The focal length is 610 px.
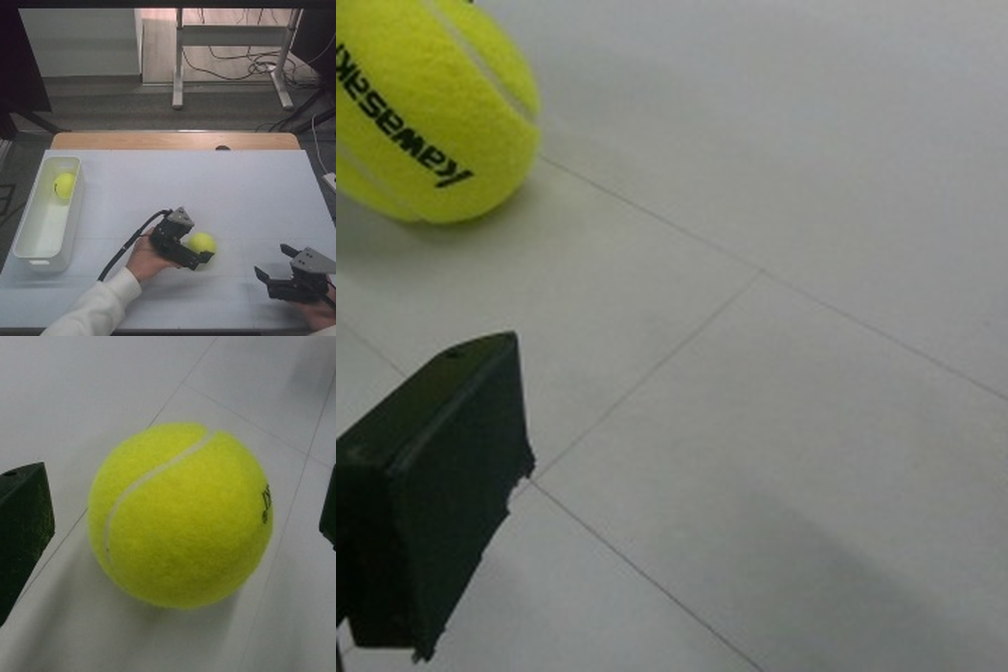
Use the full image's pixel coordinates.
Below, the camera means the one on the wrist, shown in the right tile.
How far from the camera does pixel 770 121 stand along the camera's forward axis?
0.816 ft

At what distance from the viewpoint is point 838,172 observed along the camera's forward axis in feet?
0.735

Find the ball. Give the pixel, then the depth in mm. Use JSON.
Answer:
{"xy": [415, 113], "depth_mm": 159}

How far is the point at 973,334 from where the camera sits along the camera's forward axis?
16.9cm

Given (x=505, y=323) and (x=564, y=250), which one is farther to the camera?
(x=564, y=250)

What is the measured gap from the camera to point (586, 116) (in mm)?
249

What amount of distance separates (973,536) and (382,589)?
11.8 cm

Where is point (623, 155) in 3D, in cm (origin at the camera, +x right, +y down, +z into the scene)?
(-1.8, -6.8, 23.0)

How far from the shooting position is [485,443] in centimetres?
8.0

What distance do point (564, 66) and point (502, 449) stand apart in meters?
0.240

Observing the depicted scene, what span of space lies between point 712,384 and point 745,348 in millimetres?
16

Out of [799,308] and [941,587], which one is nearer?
[941,587]

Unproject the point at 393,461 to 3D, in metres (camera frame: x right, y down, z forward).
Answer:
(-0.028, 0.012, 0.062)

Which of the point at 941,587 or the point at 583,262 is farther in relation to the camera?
the point at 583,262

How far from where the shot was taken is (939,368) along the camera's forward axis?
0.161 m

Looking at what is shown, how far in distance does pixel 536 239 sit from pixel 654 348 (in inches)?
2.36

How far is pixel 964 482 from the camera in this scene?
138mm

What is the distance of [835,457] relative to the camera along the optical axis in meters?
0.143
